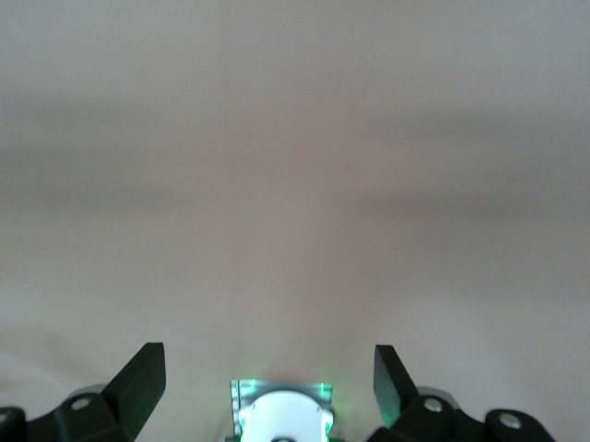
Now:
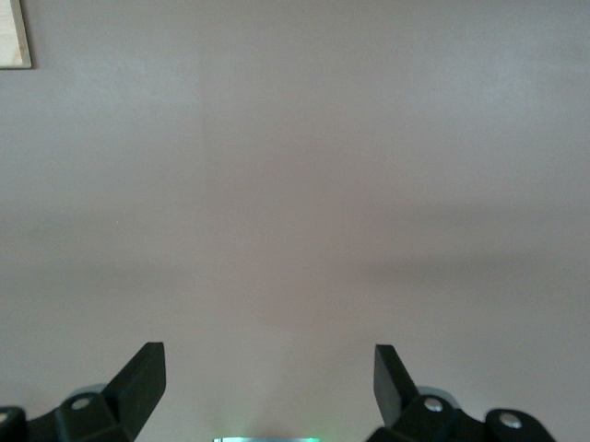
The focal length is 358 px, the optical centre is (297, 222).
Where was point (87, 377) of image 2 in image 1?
[106, 320]
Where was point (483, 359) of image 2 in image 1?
[501, 323]
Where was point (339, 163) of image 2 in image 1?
[379, 118]
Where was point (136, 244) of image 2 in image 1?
[149, 197]
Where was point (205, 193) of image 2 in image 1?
[224, 145]
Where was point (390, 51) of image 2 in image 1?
out of view
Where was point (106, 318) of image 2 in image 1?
[121, 268]
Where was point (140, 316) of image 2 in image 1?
[156, 268]
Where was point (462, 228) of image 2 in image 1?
[505, 196]
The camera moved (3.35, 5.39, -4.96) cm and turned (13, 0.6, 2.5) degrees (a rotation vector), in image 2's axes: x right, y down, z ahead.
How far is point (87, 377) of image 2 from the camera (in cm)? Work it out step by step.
Match in image 1: (106, 320)
Lens distortion: small
Corrected for the turn = (106, 320) rotated by (-13, -0.6, -2.5) degrees = (89, 425)
Disparity in y = 425 - 377 = 48 px
Pixels from centre = 425 - 222 = 203 px
Depth = (focal length * move down - pixels from centre * move ahead) / disparity = (358 * 5.39 - 203 * (-4.96)) / 48 = (1929.62 - (-1006.88)) / 48 = 2936.5 / 48 = 61.2 cm
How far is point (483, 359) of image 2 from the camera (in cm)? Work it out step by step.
Match in image 1: (501, 323)
Lens distortion: small
Corrected for the turn = (501, 323) rotated by (-13, -0.6, -2.5) degrees = (521, 407)
Disparity in y = 407 - 359 = 48 px
Pixels from centre = 407 - 222 = 185 px
Depth = (focal length * move down - pixels from centre * move ahead) / disparity = (358 * 5.39 - 185 * (-4.96)) / 48 = (1929.62 - (-917.6)) / 48 = 2847.22 / 48 = 59.3 cm
